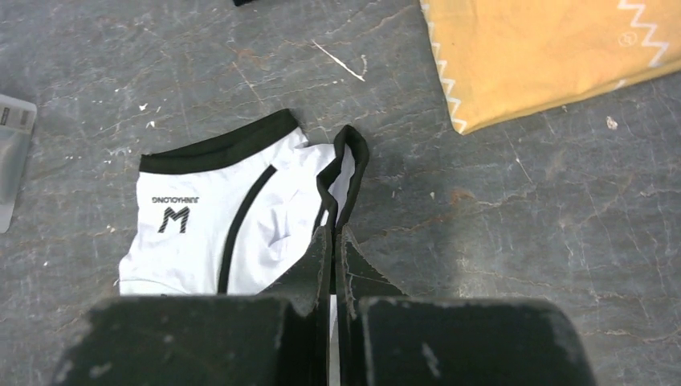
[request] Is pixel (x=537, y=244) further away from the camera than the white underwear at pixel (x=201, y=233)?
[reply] no
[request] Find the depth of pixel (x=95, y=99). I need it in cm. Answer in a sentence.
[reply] Pixel (x=95, y=99) has a depth from the camera of 41.1cm.
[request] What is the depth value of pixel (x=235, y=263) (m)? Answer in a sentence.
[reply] The z-distance from the camera to pixel (x=235, y=263) is 0.342m.
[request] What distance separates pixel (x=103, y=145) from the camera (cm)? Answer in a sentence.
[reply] The camera is separated from pixel (x=103, y=145) by 40.3cm.
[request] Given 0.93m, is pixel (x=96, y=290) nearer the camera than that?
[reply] yes
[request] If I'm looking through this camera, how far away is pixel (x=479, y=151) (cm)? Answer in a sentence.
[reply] Along the camera's viewing axis, pixel (x=479, y=151) is 28.8cm out.
